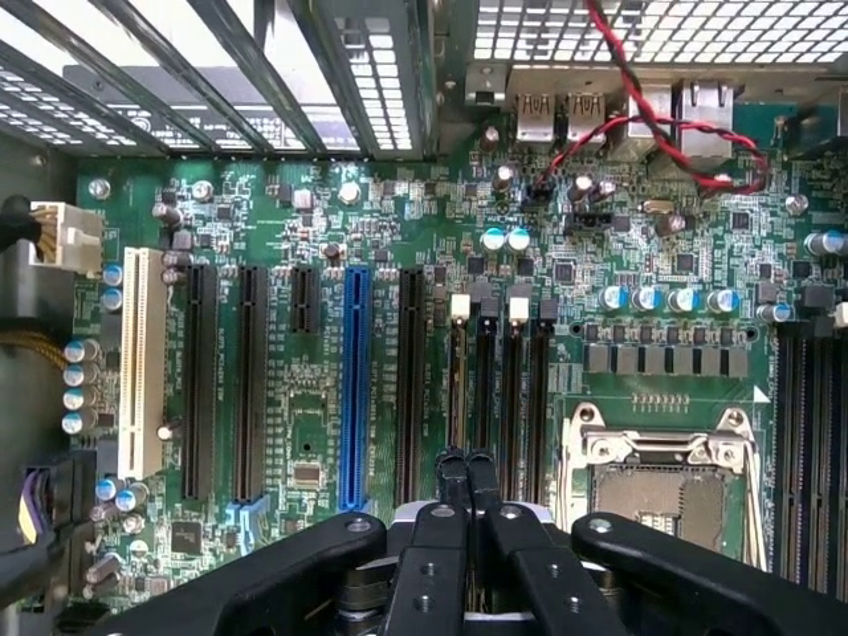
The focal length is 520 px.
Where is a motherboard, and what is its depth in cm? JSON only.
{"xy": [296, 327], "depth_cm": 19.4}
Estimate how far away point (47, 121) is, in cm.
17.1
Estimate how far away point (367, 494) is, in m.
0.202
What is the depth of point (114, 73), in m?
0.138
